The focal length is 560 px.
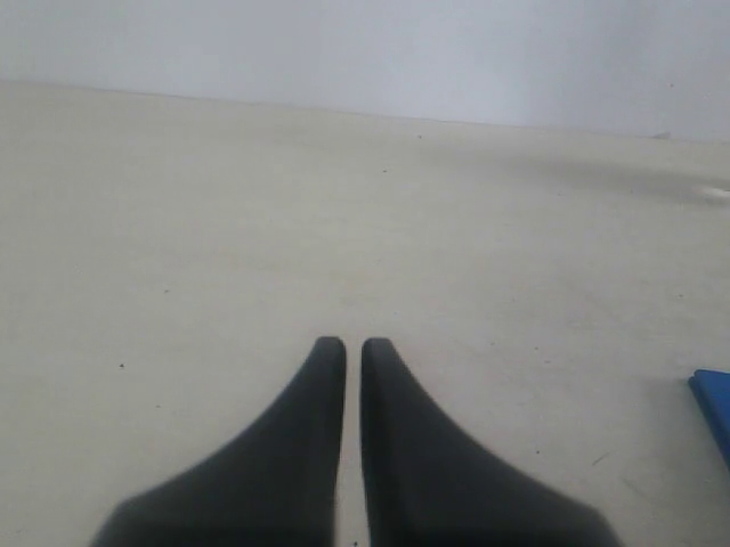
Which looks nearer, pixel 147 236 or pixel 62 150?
pixel 147 236

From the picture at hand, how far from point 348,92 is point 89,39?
280mm

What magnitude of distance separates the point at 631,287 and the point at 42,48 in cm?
62.7

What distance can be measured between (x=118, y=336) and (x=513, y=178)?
38.5cm

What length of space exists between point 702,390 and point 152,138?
0.503 metres

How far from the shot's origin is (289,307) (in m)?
0.376

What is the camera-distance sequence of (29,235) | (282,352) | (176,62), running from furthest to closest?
(176,62) > (29,235) > (282,352)

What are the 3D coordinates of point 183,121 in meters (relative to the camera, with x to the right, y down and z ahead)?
(-0.189, -0.134, 0.594)

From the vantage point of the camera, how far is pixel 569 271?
1.430ft

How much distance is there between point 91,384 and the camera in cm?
31.1

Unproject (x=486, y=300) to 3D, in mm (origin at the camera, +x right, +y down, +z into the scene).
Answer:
(88, 37, 399)

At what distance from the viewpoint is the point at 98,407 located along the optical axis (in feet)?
0.984

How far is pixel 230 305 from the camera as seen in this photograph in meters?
0.372

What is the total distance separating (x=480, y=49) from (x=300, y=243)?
0.315 meters

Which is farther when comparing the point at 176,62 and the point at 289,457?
the point at 176,62

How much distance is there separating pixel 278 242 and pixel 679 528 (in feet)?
1.000

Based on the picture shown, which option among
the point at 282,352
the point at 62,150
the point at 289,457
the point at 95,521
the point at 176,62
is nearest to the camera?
the point at 289,457

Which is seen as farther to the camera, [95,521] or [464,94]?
[464,94]

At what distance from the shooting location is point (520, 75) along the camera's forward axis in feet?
2.017

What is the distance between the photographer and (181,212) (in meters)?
0.456

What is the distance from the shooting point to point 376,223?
0.467m

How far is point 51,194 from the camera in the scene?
46.0 centimetres

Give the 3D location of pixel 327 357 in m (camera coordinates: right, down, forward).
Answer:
(-0.007, 0.021, 0.106)
